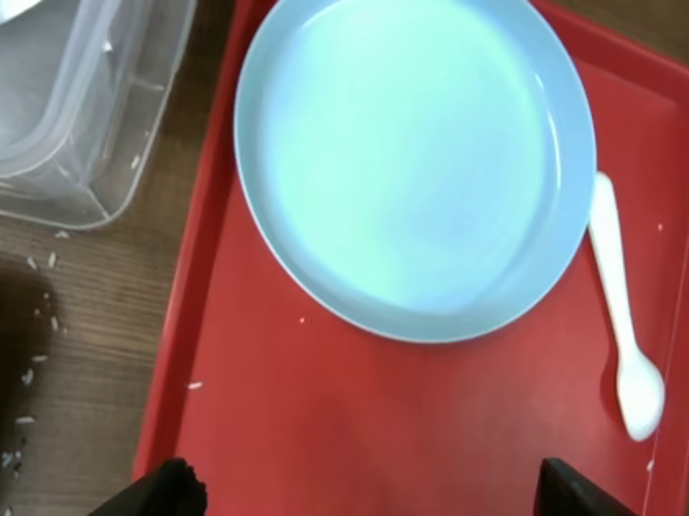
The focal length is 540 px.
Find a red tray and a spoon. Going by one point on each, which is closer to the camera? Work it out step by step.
Red tray: at (365, 442), depth ≈ 26.1 cm
Spoon: at (640, 380), depth ≈ 30.3 cm
Depths: 26.1 < 30.3
Answer: red tray
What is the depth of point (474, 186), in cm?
27.5
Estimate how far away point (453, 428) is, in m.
0.275
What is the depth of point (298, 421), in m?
0.250
